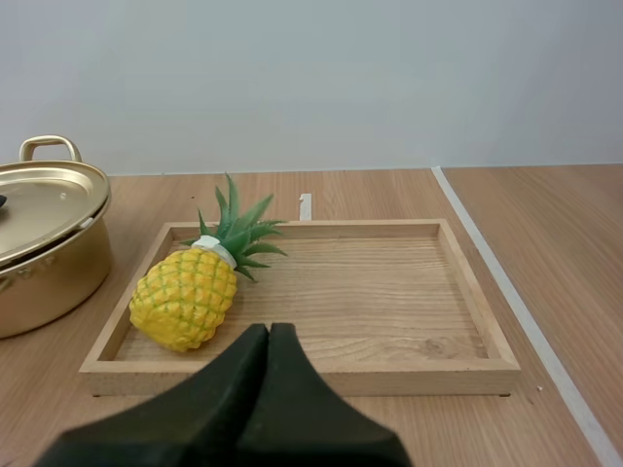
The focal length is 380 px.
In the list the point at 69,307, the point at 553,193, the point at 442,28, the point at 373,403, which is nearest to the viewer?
the point at 373,403

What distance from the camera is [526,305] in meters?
0.29

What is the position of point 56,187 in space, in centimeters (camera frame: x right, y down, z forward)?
(-21.5, -4.2, 31.3)

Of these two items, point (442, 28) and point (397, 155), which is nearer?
point (442, 28)

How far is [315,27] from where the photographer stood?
1.270 feet

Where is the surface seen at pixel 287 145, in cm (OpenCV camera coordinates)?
(-3.2, -11.3, 46.3)

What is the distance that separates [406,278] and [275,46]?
278mm

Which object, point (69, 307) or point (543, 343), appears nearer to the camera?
point (543, 343)

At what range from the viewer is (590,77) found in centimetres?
42.1

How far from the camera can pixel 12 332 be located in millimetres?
266

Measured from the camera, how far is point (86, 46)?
39.4cm

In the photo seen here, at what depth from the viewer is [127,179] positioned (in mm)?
479

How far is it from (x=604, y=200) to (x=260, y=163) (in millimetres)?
398

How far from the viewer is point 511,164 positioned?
0.48m

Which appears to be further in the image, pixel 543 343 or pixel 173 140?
pixel 173 140

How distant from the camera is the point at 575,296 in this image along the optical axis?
0.972 ft

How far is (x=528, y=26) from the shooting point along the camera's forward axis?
15.34 inches

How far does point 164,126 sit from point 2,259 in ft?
0.86

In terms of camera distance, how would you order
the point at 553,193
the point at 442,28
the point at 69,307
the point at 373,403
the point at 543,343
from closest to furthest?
the point at 373,403 < the point at 543,343 < the point at 69,307 < the point at 442,28 < the point at 553,193

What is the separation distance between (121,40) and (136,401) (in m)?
0.36

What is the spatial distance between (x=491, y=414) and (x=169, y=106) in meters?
0.43

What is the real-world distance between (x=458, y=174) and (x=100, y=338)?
16.32 inches

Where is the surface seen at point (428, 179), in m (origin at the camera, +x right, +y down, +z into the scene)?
(0.140, -0.071, 0.459)
